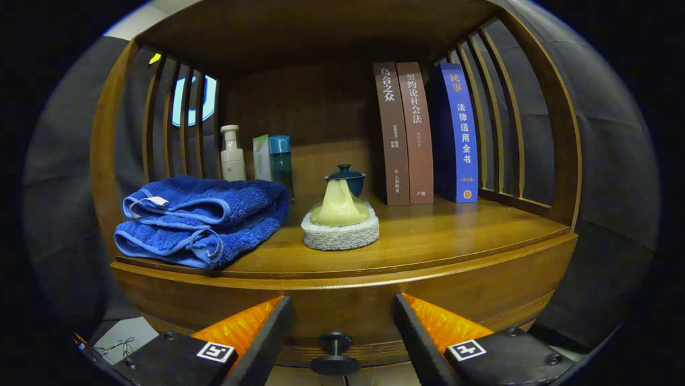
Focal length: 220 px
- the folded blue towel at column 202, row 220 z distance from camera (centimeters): 16.5
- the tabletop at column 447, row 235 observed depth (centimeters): 18.9
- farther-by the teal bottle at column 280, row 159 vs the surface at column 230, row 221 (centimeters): 19.5
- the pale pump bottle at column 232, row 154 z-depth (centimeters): 36.3
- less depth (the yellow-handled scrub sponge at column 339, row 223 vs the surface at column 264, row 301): surface at column 264, row 301
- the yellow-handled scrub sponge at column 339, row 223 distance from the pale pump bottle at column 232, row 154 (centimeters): 29.0
